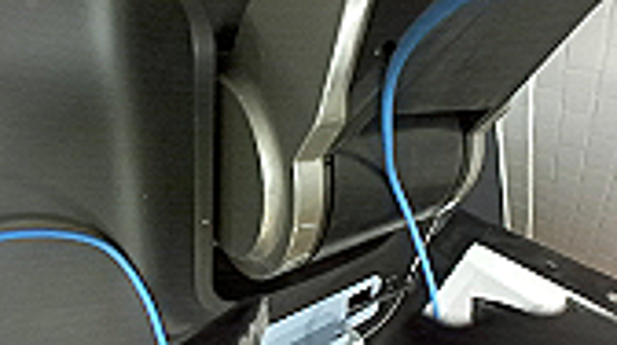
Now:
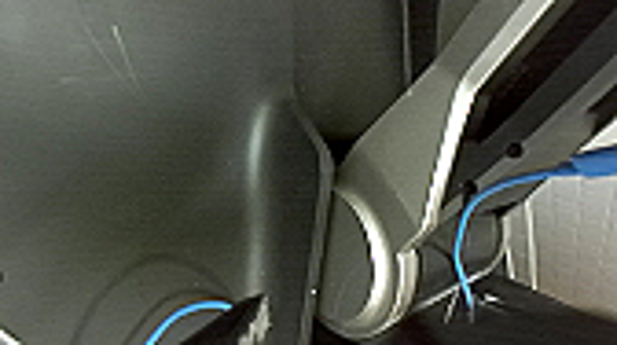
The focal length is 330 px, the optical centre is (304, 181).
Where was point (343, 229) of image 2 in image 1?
[234, 140]
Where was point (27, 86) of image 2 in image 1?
out of view
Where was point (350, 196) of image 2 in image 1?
[240, 88]
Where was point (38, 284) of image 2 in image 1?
out of view
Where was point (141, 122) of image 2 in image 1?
out of view
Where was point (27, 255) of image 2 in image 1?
out of view
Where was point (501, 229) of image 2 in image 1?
[468, 149]
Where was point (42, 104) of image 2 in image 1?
out of view
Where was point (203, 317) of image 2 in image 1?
[55, 252]
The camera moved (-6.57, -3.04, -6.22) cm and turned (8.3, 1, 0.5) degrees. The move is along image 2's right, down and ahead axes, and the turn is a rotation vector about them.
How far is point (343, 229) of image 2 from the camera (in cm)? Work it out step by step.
Match in image 1: (234, 140)
Lens distortion: small
Corrected for the turn = (234, 140) rotated by (-8.3, -1, -0.5) degrees = (228, 189)
Parallax in x = 228 - 343 = -115 px
Pixels from centre = 228 - 304 = -76 px
Depth = (focal length * move right - pixels from centre * move ahead) / parallax = (330 * (-6.57) - (-76) * (-6.22)) / (-115) = (-2168.1 - 472.72) / (-115) = -2640.82 / (-115) = 23.0 cm
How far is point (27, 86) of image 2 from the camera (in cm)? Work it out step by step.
Match in image 1: out of view, so can't triangulate
Depth: about 15.8 cm
